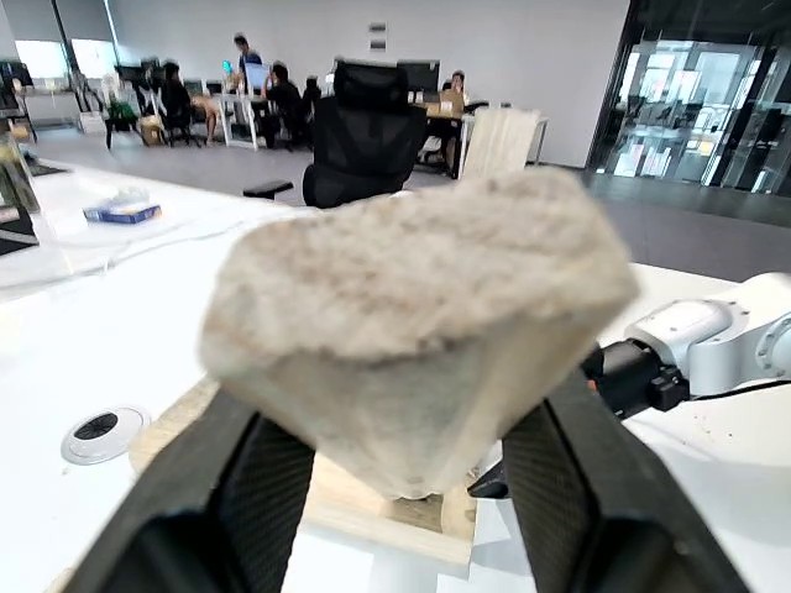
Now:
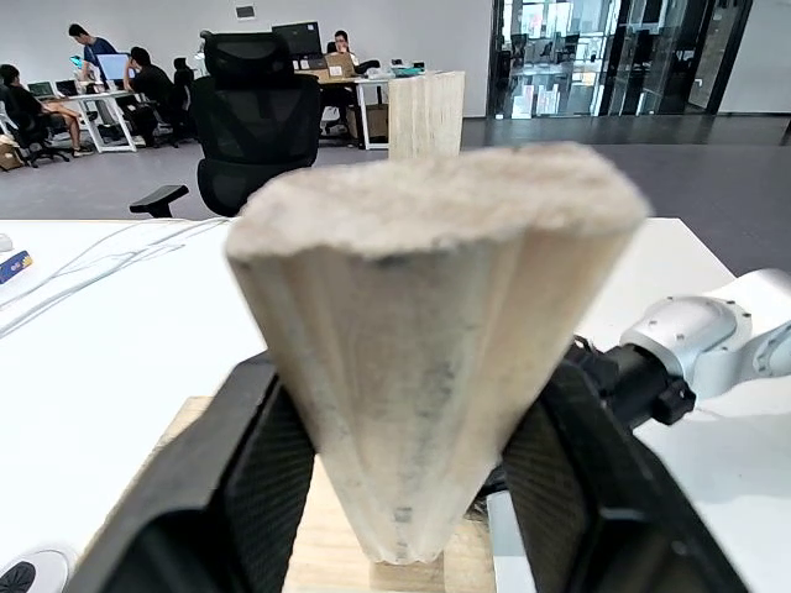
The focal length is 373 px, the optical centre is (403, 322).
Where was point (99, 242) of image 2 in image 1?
[215, 210]
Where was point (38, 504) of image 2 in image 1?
[128, 379]
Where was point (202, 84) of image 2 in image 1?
[325, 103]
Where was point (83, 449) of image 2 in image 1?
[170, 350]
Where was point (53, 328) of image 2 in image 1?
[168, 264]
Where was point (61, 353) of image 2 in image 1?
[169, 283]
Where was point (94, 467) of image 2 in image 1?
[174, 364]
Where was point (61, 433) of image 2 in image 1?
[156, 336]
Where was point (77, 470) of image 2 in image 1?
[162, 363]
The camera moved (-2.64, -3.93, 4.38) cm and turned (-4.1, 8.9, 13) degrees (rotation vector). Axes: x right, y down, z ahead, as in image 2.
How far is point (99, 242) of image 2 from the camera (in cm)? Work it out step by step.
Same point in image 1: (215, 210)
Lens distortion: small
Corrected for the turn = (215, 210) rotated by (4.1, -8.9, -13) degrees = (103, 225)
Disparity in y = 225 − 242 = -17 px
Pixels from centre = 225 − 322 = -97 px
Depth = (focal length × move down − pixels from centre × move ahead) ÷ disparity = (373 × (-3.93) − (-97) × 4.38) ÷ (-17) = (-1465.89 − (-424.86)) ÷ (-17) = -1041.03 ÷ (-17) = 61.2 cm
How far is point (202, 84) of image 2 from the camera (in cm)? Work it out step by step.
Same point in image 1: (325, 103)
Lens distortion: small
Corrected for the turn = (325, 103) rotated by (4.1, -8.9, -13) degrees = (200, 84)
Disparity in x = 200 − 202 = -2 px, too small to triangulate
Estimated depth ≈ 126.4 cm
